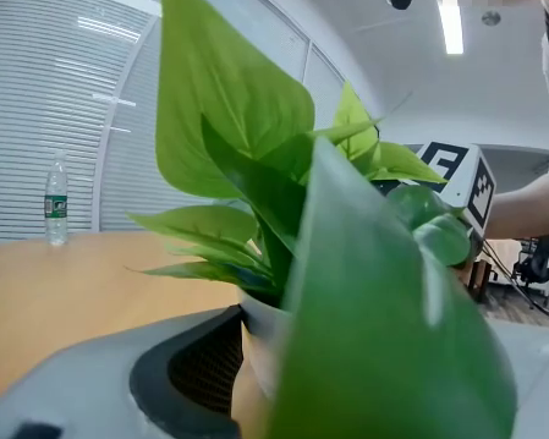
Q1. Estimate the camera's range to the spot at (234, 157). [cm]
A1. 10.5

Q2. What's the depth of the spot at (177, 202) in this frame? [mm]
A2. 878

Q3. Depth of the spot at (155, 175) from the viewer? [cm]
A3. 79.8

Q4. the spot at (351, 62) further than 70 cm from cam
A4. yes

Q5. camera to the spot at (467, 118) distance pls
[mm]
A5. 1572

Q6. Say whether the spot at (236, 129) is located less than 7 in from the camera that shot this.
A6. yes

